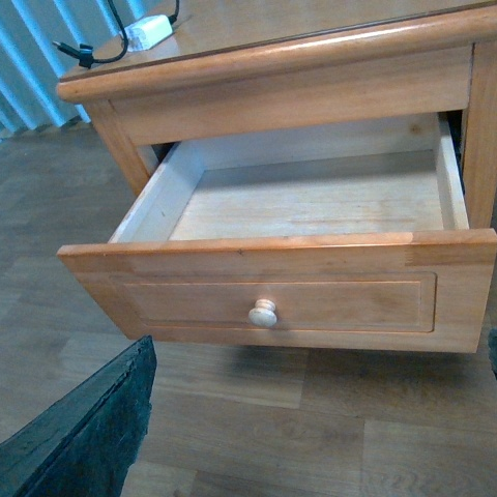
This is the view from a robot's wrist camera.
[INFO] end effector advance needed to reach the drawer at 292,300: 21.4 centimetres
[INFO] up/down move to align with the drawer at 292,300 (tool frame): 14.5 centimetres down
